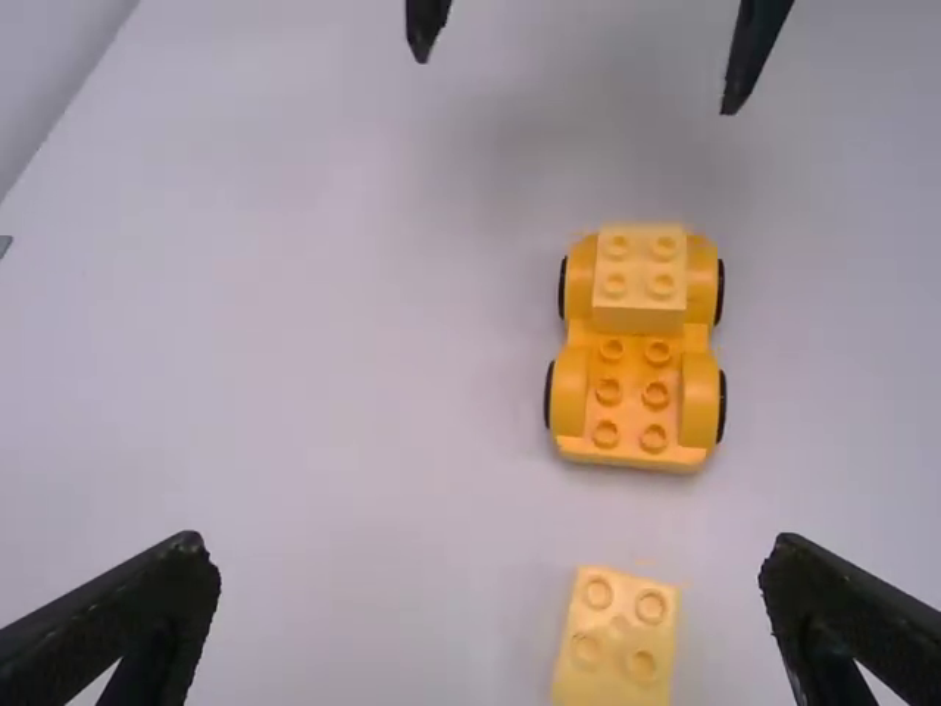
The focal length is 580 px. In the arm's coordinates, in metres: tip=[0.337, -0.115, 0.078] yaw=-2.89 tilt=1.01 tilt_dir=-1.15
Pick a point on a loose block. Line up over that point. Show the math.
Loose block: pixel (618, 639)
Spot straight below the gripper: (567, 622)
Error right in the image ≈ 0.014 m
Error up in the image ≈ -0.005 m
Image right, in the arm's axes = (cos(yaw), sin(yaw)) = (cos(-2.89), sin(-2.89)) = (-0.969, -0.249)
Image up, in the arm's axes = (-sin(yaw), cos(yaw)) = (0.249, -0.969)
Move = error right * image right + error up * image up = 0.014 * (-0.969, -0.249) + (-0.005) * (0.249, -0.969) = (-0.015, 0.001) m
Goal = tip + move = (0.337, -0.115) + (-0.015, 0.001) = (0.322, -0.114) m
Length of the move = sqrt((-0.015)^2 + 0.001^2) = 0.015 m
Lined up already (within 0.02 m)? 0.015 < 0.02, so yes
